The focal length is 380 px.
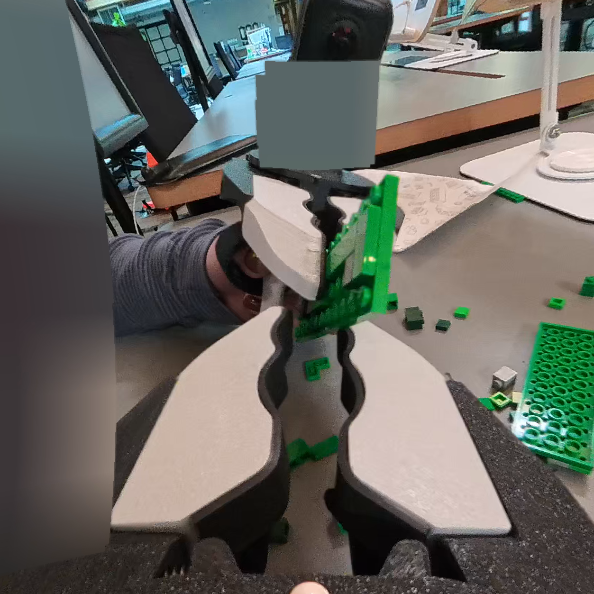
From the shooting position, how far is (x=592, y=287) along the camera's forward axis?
0.240m

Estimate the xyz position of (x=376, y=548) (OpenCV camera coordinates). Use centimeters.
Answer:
(1.5, 4.9, 6.8)

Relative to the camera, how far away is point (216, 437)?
76 millimetres

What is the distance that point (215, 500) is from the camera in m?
0.063

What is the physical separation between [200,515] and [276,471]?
0.050ft

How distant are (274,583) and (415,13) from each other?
1114mm

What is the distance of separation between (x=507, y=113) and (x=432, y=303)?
1.389 ft

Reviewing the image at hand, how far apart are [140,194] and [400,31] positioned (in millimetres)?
1077

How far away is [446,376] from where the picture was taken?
0.216m

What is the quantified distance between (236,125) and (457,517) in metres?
0.912

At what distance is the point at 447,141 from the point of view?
58.6 cm

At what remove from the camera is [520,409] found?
0.176 m

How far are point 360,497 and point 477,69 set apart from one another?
932mm

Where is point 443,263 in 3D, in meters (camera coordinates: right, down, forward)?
(0.122, -0.025, 0.319)

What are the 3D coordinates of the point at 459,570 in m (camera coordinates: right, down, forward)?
(0.024, 0.041, 0.052)

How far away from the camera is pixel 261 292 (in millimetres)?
187

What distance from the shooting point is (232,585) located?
0.047 meters

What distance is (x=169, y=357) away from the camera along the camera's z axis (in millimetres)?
299
